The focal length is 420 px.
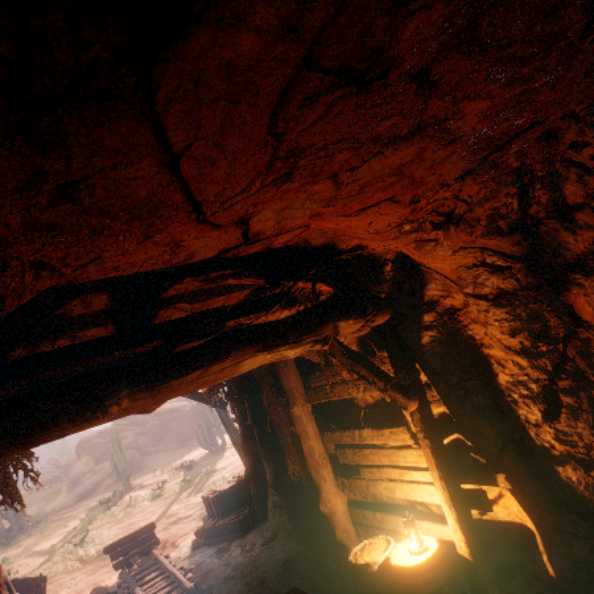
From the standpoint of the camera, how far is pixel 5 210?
1.58 m

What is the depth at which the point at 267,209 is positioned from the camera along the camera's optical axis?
2617 millimetres

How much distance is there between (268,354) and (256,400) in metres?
5.10

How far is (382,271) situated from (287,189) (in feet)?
6.53

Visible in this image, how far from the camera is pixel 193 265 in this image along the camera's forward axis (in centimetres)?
331

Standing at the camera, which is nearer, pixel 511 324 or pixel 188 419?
pixel 511 324

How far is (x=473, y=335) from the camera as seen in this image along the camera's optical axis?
4.06m

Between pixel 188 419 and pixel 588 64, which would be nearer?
pixel 588 64

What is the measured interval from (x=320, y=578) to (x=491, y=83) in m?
7.02

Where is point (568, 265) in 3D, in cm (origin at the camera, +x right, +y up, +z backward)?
(220, 24, -325)

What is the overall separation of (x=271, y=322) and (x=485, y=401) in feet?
7.81

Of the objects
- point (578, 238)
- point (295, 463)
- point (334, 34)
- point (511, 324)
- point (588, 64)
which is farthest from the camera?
point (295, 463)

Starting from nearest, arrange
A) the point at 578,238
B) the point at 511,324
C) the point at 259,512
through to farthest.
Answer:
the point at 578,238
the point at 511,324
the point at 259,512

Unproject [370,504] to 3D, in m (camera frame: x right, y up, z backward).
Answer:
(1.26, -3.59, -6.83)

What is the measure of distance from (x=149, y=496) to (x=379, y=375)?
19.4 meters

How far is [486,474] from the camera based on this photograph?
4112mm

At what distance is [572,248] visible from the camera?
3180mm

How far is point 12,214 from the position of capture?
161 centimetres

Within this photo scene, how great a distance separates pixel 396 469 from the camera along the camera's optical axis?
5311 mm

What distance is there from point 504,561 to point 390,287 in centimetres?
403

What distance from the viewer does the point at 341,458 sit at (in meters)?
6.36

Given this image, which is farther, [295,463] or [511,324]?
[295,463]

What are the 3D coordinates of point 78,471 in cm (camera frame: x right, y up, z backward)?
(-1698, -1391, -3378)
